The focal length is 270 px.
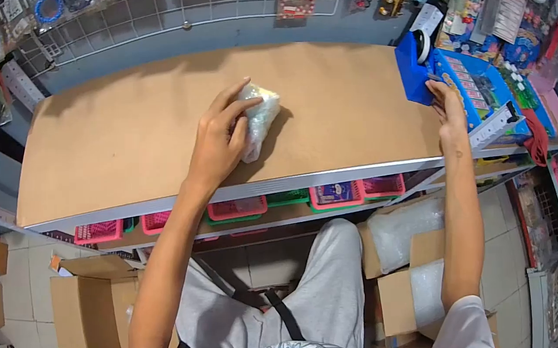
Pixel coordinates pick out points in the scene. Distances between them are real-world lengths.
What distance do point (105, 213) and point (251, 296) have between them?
75.9 cm

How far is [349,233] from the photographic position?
67.4 centimetres

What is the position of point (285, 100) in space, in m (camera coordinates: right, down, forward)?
(0.012, -0.129, 0.457)

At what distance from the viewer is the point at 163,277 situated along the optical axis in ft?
0.974

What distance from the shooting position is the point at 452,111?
37.8cm

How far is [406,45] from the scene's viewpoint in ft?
1.638

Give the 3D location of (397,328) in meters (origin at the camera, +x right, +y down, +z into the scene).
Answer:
(0.362, 0.453, 0.653)

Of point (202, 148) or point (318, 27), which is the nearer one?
point (202, 148)

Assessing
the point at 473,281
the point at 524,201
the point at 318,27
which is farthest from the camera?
the point at 524,201

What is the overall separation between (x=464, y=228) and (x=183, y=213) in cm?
40.0

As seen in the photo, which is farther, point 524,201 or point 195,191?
point 524,201

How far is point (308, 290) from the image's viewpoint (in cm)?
57.0

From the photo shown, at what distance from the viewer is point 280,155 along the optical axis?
0.414m

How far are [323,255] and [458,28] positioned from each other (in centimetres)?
64.7

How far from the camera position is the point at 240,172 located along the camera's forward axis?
0.393 meters

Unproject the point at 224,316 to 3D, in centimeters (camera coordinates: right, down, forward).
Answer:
(-11.3, 29.7, 50.1)

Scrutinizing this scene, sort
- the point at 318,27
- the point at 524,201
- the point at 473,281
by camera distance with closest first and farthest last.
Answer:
1. the point at 473,281
2. the point at 318,27
3. the point at 524,201

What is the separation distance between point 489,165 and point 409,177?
38.1cm

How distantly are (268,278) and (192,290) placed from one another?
0.549 meters

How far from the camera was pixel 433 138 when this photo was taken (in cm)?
46.0

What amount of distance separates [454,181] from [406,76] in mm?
257

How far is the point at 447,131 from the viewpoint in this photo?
1.266ft
